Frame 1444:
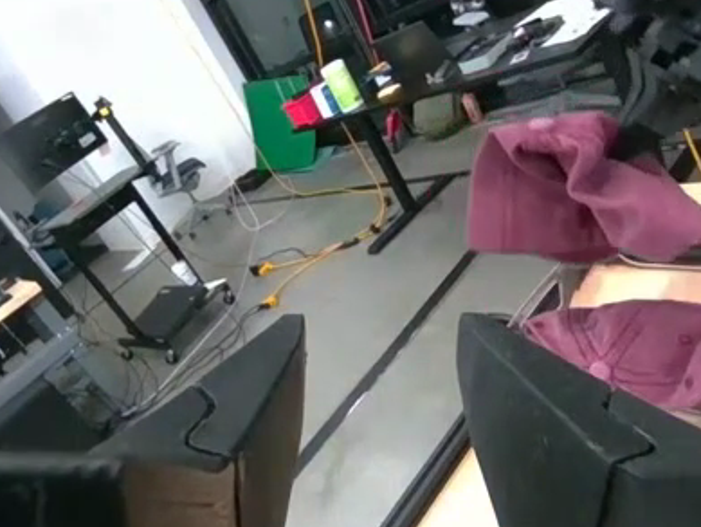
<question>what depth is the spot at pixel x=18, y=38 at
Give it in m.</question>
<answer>About 4.13 m</answer>
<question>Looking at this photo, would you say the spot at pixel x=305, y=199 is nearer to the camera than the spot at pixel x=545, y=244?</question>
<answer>No</answer>
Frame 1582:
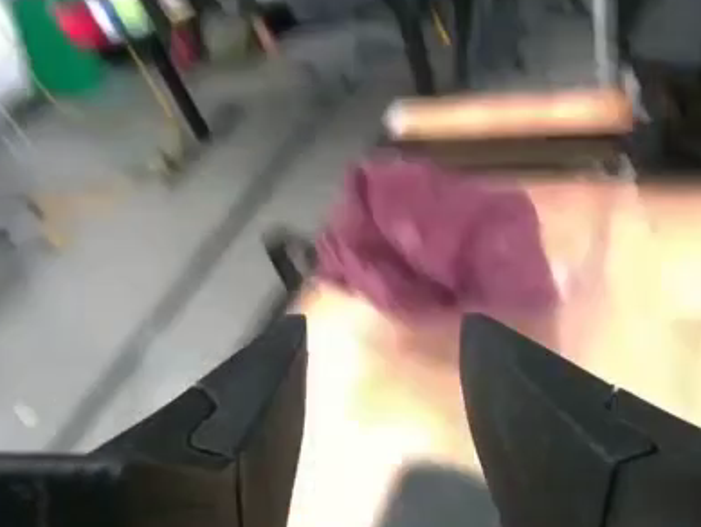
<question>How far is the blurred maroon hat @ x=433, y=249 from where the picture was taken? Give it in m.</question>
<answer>About 0.46 m</answer>
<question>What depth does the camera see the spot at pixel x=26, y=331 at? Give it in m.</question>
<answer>About 2.59 m</answer>
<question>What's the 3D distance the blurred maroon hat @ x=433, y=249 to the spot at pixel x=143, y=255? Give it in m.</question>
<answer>About 2.56 m</answer>
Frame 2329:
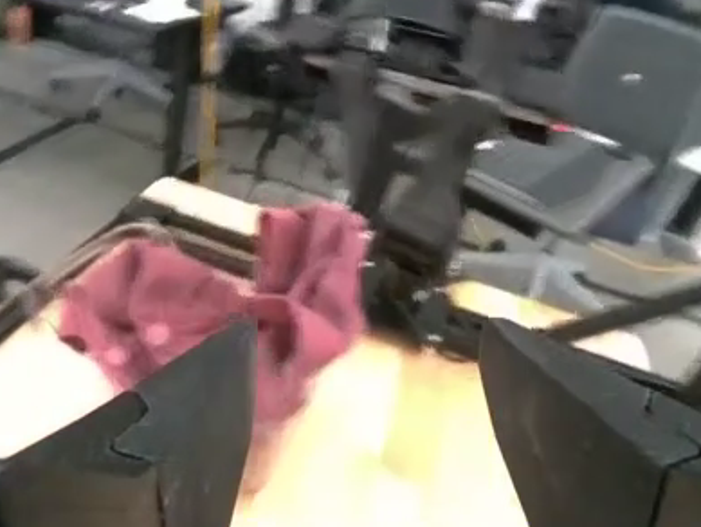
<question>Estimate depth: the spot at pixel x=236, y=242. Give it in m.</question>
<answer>About 0.82 m</answer>
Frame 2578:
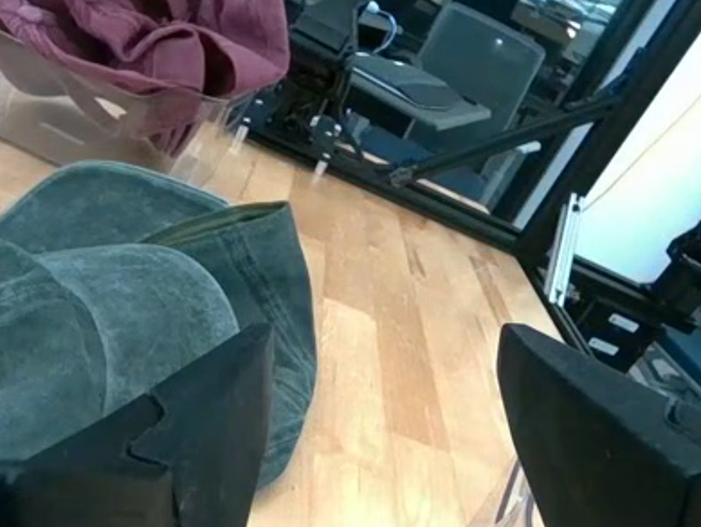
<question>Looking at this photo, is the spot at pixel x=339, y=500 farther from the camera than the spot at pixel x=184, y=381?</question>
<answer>Yes</answer>
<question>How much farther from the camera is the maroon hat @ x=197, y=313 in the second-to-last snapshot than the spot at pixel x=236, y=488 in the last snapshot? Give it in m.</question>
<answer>0.39 m</answer>
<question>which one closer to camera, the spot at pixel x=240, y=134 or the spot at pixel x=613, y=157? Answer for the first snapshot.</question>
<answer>The spot at pixel x=613, y=157</answer>
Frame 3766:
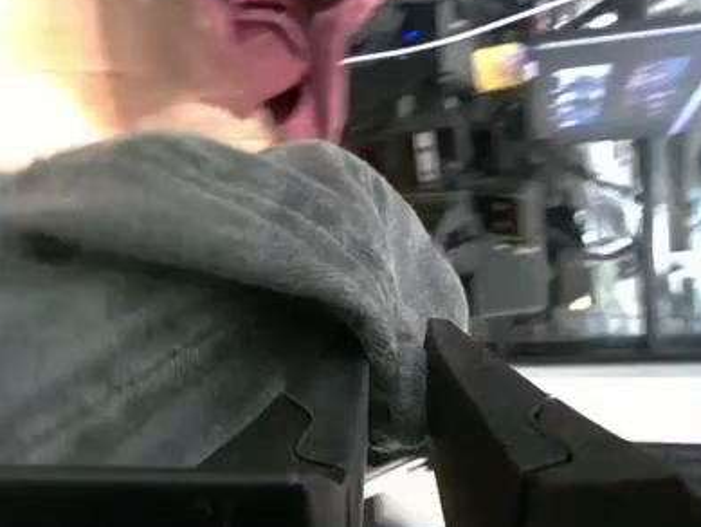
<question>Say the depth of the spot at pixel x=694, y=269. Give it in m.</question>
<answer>About 3.47 m</answer>
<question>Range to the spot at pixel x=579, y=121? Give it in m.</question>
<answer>About 1.42 m</answer>
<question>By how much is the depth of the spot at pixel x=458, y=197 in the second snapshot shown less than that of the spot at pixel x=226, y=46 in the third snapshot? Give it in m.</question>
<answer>2.30 m</answer>
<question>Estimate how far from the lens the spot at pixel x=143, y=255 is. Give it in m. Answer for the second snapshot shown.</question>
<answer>About 2.79 m</answer>
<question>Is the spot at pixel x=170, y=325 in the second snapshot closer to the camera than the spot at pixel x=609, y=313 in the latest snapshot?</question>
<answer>Yes</answer>
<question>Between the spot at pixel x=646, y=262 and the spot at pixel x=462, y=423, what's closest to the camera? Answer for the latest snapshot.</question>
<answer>The spot at pixel x=462, y=423</answer>
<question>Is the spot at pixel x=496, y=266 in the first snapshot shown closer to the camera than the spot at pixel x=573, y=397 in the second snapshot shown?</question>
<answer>No</answer>
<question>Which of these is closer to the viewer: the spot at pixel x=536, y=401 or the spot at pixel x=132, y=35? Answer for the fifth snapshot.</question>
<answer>The spot at pixel x=536, y=401</answer>
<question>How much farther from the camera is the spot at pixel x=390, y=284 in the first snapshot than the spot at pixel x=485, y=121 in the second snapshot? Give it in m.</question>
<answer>2.27 m</answer>
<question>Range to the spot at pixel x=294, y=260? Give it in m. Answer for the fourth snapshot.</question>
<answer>About 0.37 m</answer>
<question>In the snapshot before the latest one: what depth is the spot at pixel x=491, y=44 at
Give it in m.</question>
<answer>About 2.65 m</answer>
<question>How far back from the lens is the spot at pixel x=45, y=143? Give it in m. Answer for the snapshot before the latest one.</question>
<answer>About 0.47 m</answer>
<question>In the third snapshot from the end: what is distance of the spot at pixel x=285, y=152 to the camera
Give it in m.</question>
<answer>About 3.19 m</answer>
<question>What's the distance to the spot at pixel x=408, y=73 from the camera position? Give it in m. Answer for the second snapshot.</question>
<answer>About 3.42 m</answer>
